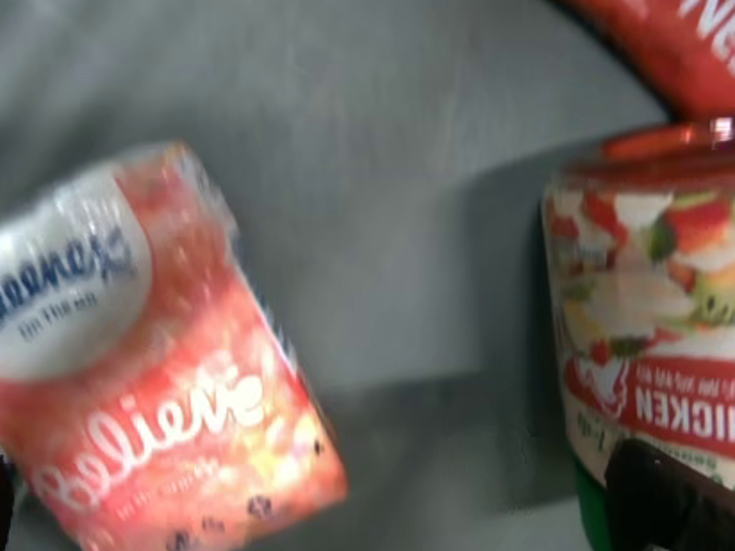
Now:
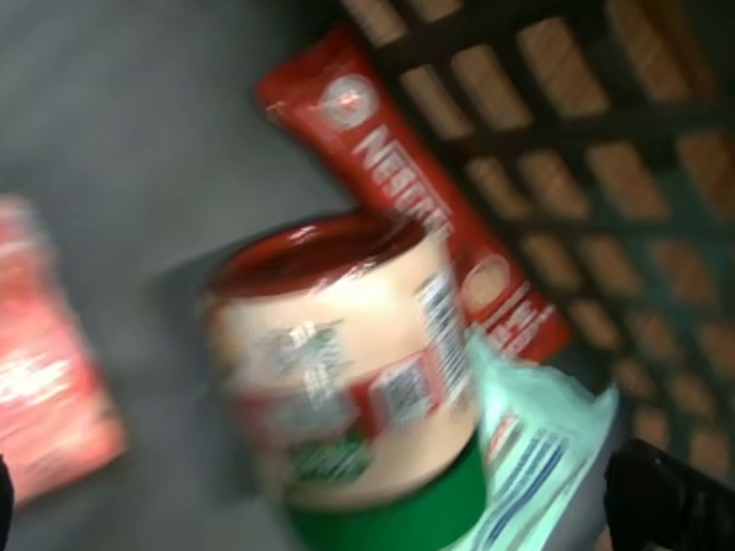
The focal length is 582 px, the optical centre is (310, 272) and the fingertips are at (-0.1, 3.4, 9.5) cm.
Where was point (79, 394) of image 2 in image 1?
[281, 422]
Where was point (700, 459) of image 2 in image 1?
out of view
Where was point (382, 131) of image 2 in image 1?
out of view
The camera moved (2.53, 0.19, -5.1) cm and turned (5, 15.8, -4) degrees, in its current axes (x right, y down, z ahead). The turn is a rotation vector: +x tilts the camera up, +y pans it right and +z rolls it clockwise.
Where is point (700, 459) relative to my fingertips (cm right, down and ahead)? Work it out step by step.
Match in image 1: out of view, so can't triangulate
Depth ≈ 22.2 cm
Right of the camera ≈ 15.1 cm
Down from the camera ≈ 7.2 cm
Offset = (right, down, depth) - fingertips = (15.1, 7.2, 22.2) - (-0.1, 3.4, 9.5) = (15.2, 3.8, 12.7) cm
Is that point where the fingertips would close? no
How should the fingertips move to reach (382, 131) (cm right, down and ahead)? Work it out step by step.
Match in image 1: out of view, so can't triangulate
Depth ≈ 18.3 cm
Right of the camera = (x - centre x) · depth / focal length = (382 - 310) · 18.3 / 582 = 2.3 cm
Down from the camera = (y - centre y) · depth / focal length = (131 - 272) · 18.3 / 582 = -4.4 cm
Offset = (right, down, depth) - fingertips = (2.3, -4.4, 18.3) - (-0.1, 3.4, 9.5) = (2.4, -7.8, 8.8) cm
Is that point where the fingertips would close? no
